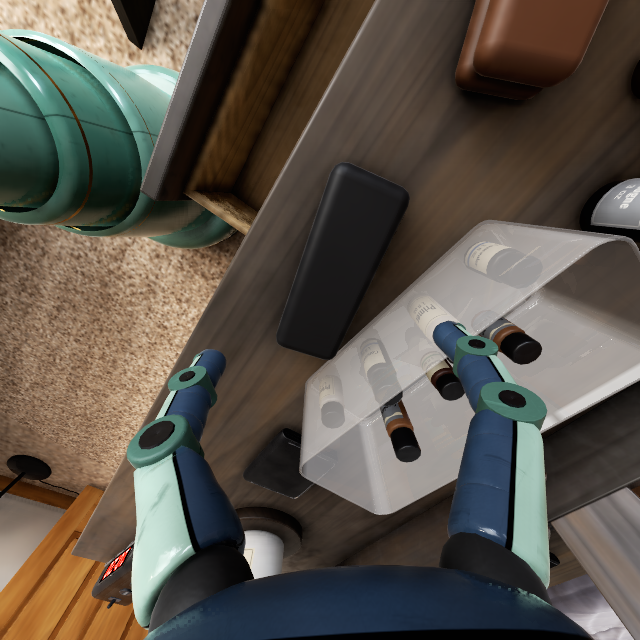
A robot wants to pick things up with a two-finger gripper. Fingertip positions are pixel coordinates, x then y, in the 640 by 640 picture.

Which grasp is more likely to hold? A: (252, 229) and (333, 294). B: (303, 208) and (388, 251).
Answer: B

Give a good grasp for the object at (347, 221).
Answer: [[288, 253], [373, 284]]

